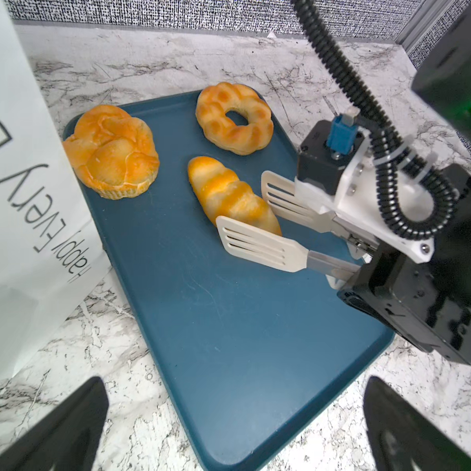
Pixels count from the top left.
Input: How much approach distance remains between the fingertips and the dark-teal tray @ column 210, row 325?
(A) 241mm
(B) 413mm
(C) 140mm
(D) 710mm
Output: (C)
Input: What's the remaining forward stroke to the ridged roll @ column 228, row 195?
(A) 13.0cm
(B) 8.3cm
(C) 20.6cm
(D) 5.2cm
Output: (C)
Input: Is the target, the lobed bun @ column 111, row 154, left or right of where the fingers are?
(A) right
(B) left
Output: (B)
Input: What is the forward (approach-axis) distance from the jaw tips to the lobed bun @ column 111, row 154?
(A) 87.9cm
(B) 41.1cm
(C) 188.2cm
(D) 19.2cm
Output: (D)
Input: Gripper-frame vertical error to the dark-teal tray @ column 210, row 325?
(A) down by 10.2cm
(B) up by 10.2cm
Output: (A)
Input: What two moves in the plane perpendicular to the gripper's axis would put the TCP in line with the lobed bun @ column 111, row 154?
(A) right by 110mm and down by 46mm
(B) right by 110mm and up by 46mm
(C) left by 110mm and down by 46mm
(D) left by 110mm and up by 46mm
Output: (D)
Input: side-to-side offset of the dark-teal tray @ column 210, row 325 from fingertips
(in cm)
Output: left by 1.9cm
